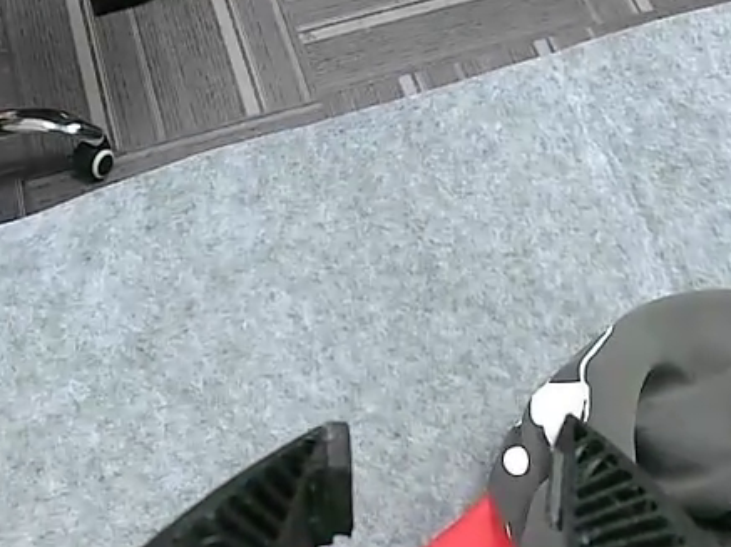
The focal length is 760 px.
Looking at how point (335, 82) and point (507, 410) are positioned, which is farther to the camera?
point (335, 82)

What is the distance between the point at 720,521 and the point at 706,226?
15.2 centimetres

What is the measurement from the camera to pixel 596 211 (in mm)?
350

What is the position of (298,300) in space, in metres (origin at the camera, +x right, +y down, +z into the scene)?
(-0.030, 0.012, 0.339)

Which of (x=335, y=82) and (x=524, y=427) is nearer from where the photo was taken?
(x=524, y=427)

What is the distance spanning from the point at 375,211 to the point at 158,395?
127 mm

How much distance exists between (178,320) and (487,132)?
0.170m

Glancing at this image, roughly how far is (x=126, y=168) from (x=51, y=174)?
0.115m

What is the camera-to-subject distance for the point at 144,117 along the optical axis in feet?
4.218

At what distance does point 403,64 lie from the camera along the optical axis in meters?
1.309

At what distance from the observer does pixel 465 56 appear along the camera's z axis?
1309mm

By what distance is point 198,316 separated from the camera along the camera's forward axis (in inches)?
13.29

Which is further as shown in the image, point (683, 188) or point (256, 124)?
point (256, 124)

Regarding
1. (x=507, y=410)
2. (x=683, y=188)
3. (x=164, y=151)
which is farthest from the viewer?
(x=164, y=151)

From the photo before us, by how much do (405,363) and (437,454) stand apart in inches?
1.61

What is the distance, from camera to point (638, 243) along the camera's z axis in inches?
13.47

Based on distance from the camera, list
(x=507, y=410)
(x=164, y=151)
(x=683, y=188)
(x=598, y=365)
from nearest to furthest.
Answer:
(x=598, y=365)
(x=507, y=410)
(x=683, y=188)
(x=164, y=151)

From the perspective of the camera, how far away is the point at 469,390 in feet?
1.045

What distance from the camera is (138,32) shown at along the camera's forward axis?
1.353m

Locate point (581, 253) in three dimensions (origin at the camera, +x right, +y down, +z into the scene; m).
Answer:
(0.097, -0.009, 0.342)

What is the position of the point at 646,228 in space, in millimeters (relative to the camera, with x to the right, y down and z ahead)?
(128, -20, 345)

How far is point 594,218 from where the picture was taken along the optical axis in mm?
348

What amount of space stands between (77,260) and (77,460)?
9.2cm
